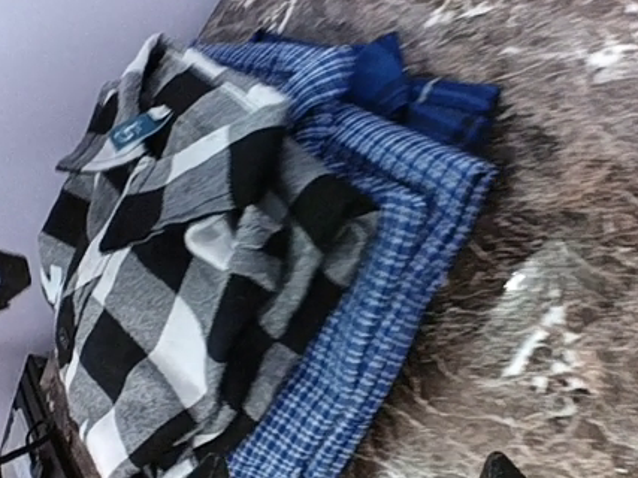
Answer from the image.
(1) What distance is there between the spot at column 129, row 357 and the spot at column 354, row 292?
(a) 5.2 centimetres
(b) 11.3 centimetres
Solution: b
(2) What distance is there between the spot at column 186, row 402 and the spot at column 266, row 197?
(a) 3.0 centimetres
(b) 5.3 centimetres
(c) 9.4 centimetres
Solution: c
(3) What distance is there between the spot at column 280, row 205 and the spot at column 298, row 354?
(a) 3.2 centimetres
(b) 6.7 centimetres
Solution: b
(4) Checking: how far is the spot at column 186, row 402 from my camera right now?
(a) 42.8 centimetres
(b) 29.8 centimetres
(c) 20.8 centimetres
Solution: c
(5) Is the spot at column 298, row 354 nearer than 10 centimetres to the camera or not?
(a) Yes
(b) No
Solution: b
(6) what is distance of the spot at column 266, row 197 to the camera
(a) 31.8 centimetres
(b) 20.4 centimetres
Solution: b
